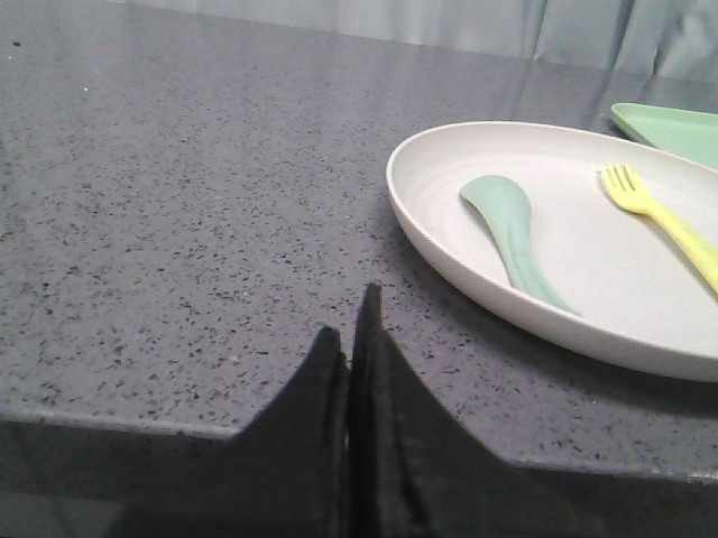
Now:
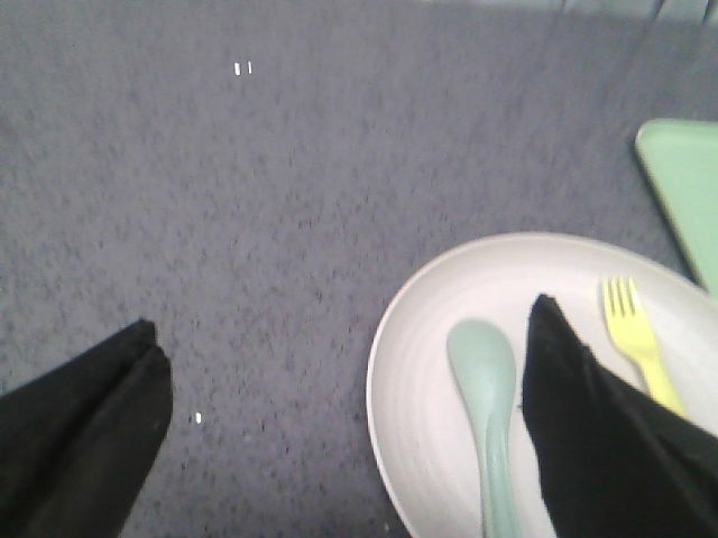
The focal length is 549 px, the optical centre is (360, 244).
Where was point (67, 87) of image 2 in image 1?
[97, 53]
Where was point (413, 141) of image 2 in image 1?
[412, 103]
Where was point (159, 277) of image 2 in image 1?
[175, 142]
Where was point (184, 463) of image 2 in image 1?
[195, 240]
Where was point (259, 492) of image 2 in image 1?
[275, 262]
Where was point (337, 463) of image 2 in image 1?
[355, 254]
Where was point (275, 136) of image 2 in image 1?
[286, 89]
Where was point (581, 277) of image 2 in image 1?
[581, 163]
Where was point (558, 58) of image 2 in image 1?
[533, 81]
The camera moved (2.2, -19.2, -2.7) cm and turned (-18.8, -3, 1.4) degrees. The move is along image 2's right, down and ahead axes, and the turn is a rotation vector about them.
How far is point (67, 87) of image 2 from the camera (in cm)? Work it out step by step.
Same point in image 1: (97, 53)
Lens distortion: small
With the camera's turn undone = (97, 53) rotated by (18.8, 3, -1.4) degrees = (78, -167)
Shift in y = -167 - 87 = -254 px
Pixels from centre = -167 - 244 = -411 px
Depth = (focal length · move down - pixels from centre · move ahead) / shift = (549 · (-19.2) - (-411) · (-2.7)) / (-254) = (-10540.8 - 1109.7) / (-254) = -11650.5 / (-254) = 45.9 cm
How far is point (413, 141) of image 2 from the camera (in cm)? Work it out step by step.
Same point in image 1: (412, 103)
Lens distortion: small
With the camera's turn undone = (412, 103) rotated by (18.8, 3, -1.4) degrees = (446, -119)
Shift in y = -119 - 141 = -260 px
Pixels from centre = -119 - 244 = -363 px
Depth = (focal length · move down - pixels from centre · move ahead) / shift = (549 · (-19.2) - (-363) · (-2.7)) / (-260) = (-10540.8 - 980.1) / (-260) = -11520.9 / (-260) = 44.3 cm
